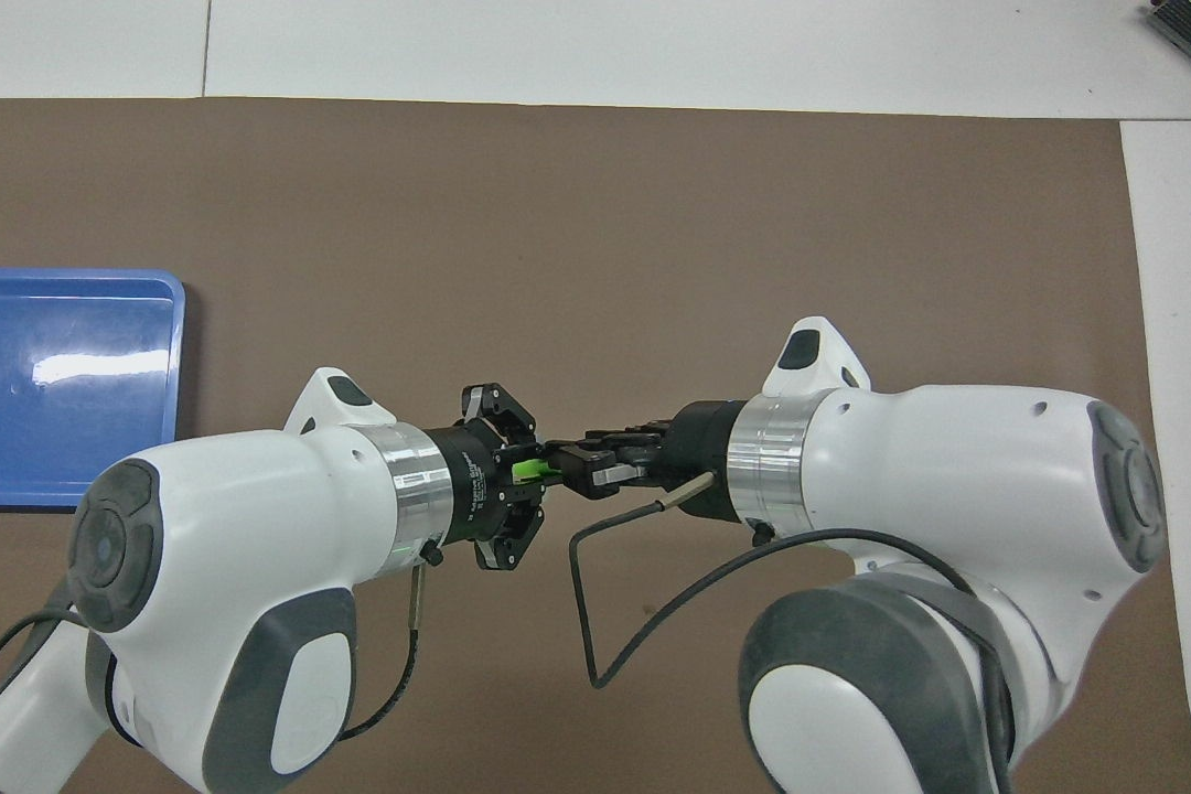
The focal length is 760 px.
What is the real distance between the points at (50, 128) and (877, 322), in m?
1.029
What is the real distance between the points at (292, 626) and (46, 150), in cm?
85.2
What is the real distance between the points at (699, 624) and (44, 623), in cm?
65.3
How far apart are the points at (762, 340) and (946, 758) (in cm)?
66.7
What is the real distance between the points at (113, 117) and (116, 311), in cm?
24.7
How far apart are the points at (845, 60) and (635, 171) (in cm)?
30.5
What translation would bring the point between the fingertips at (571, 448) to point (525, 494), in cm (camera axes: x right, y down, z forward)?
-3.7, 3.0, -5.4
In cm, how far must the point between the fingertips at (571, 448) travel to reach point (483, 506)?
14.3
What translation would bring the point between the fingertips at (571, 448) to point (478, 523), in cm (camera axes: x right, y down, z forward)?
-6.8, 3.9, -12.0
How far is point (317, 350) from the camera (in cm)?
88.9
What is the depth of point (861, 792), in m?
0.287
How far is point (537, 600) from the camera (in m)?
0.850
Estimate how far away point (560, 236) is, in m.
0.917
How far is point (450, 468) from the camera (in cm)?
45.1
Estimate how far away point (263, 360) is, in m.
0.887
